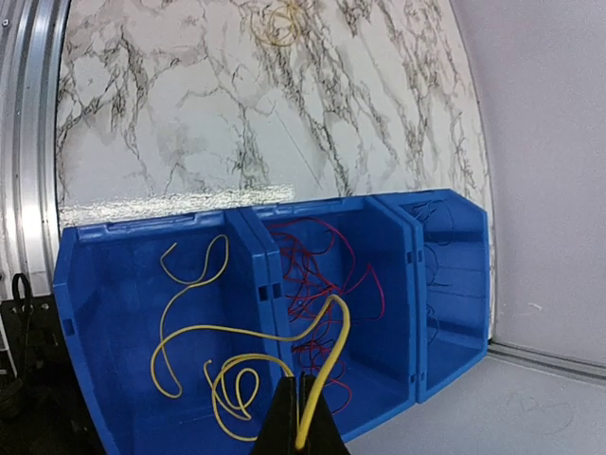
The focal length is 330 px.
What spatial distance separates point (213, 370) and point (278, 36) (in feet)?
1.321

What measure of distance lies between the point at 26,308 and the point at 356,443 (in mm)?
473

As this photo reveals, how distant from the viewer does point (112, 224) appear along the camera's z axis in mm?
238

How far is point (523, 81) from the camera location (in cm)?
49.1

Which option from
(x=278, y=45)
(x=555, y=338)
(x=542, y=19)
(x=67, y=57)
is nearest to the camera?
(x=67, y=57)

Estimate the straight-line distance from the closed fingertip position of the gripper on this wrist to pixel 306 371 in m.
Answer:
0.303

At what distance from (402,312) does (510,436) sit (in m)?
0.318

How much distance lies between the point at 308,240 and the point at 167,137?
192mm

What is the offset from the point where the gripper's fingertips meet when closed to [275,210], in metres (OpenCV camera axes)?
(-0.020, -0.065, 0.206)

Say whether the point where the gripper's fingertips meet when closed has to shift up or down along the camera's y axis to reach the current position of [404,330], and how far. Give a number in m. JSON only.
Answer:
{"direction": "down", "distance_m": 0.056}

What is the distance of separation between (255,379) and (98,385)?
0.140m

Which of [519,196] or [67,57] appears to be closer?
[67,57]

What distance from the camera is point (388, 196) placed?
1.192ft

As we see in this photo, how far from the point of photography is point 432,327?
447mm

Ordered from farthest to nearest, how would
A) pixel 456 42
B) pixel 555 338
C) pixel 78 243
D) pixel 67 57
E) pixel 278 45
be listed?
pixel 456 42
pixel 555 338
pixel 278 45
pixel 67 57
pixel 78 243

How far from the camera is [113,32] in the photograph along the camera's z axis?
27.5cm

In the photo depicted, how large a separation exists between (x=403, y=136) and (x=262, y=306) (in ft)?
1.146

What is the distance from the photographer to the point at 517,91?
50.8cm

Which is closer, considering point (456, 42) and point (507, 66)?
point (507, 66)

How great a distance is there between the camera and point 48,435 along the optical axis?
143 mm

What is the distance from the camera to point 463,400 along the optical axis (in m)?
0.473

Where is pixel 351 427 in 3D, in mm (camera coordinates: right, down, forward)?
(55, 198, 275)

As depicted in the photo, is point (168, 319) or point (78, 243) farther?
point (168, 319)

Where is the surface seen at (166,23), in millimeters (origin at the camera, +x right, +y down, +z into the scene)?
(-146, -228, 302)

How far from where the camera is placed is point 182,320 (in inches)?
12.16

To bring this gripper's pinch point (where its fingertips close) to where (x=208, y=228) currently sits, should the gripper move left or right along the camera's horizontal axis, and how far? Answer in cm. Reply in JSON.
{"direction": "left", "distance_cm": 7.6}

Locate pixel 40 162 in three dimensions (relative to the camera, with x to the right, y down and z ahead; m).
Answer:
(-0.249, -0.061, 0.248)
